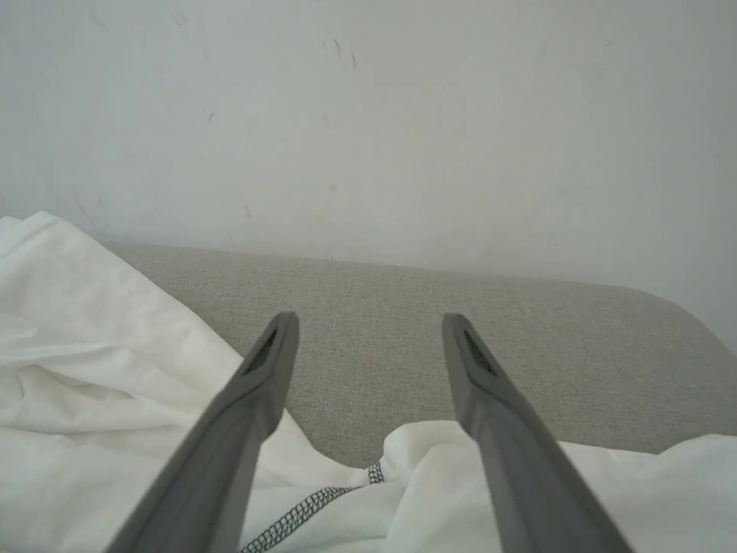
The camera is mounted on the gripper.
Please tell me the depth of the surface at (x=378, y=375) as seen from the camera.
The surface at (x=378, y=375) sits about 28.2 cm away.

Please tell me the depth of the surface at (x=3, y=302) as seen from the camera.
The surface at (x=3, y=302) sits about 22.0 cm away.

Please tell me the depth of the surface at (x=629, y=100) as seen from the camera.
The surface at (x=629, y=100) sits about 39.4 cm away.

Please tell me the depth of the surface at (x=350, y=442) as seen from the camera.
The surface at (x=350, y=442) sits about 23.7 cm away.

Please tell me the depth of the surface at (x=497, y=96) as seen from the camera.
The surface at (x=497, y=96) sits about 40.9 cm away.

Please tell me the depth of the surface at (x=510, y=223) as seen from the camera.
The surface at (x=510, y=223) sits about 49.2 cm away.

